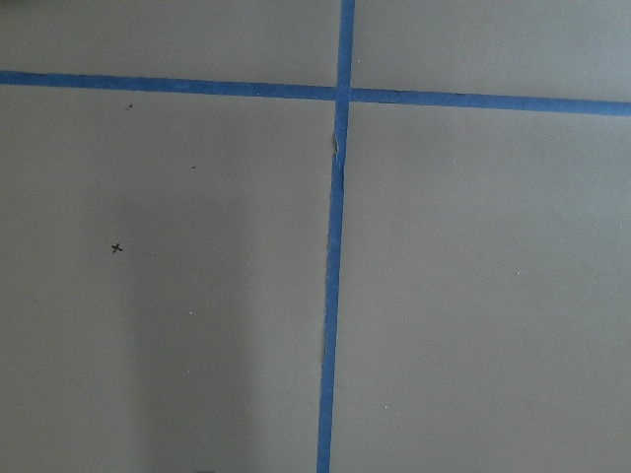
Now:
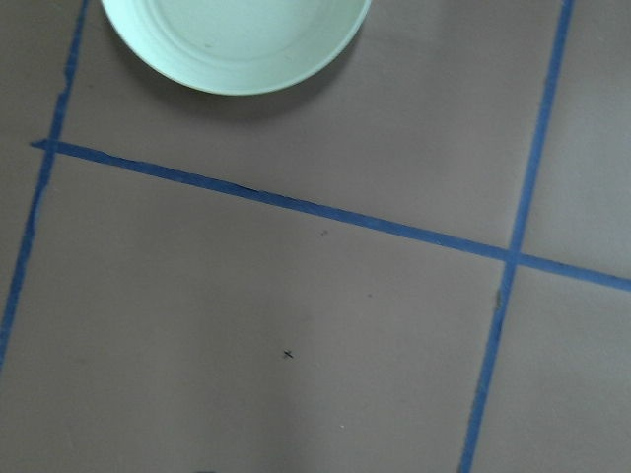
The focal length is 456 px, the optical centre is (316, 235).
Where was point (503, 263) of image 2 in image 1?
[334, 103]
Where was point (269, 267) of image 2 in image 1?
[76, 157]
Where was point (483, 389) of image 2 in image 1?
[336, 245]
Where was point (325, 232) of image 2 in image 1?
[130, 105]
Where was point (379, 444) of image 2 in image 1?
[235, 325]
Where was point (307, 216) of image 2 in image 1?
[106, 92]
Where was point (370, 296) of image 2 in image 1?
[194, 167]
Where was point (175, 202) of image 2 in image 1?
out of view
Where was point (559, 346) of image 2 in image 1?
[410, 183]
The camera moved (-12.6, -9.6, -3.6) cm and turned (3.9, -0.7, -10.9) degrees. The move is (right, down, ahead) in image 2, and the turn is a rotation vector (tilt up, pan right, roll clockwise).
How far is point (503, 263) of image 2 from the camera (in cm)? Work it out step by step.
Same point in image 1: (334, 103)
Lens distortion: small
Corrected for the turn = (334, 103) rotated by (-3.9, 0.7, 10.9) degrees = (361, 142)
Parallax in x = 361 - 503 = -142 px
Pixels from centre = 361 - 316 = 45 px
Depth = (focal length * move right - pixels from centre * move ahead) / parallax = (456 * (-12.6) - 45 * (-3.6)) / (-142) = (-5745.6 - (-162)) / (-142) = -5583.6 / (-142) = 39.3 cm
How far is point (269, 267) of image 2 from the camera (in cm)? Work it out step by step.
Same point in image 1: (76, 157)
Lens distortion: small
Corrected for the turn = (76, 157) rotated by (-3.9, 0.7, 10.9) degrees = (102, 146)
Parallax in x = 102 - 269 = -167 px
Pixels from centre = 102 - 316 = -214 px
Depth = (focal length * move right - pixels from centre * move ahead) / parallax = (456 * (-12.6) - (-214) * (-3.6)) / (-167) = (-5745.6 - 770.4) / (-167) = -6516 / (-167) = 39.0 cm
